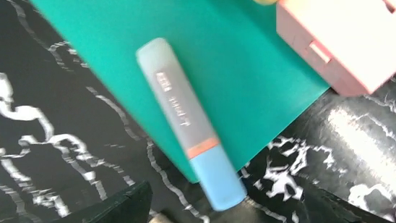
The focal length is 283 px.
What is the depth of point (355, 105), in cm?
18.0
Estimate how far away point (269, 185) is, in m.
0.197
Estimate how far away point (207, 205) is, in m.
0.207
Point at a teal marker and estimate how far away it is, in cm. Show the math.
Pixel: (188, 123)
Opposite edges: (148, 43), (232, 206)
Size in pixels = sqrt((232 - 148)^2 + (206 - 43)^2) = 183 px
Real size: about 11.8 cm
Depth = focal length * real size / size in pixels = 283 * 11.8 / 183 = 18.2 cm
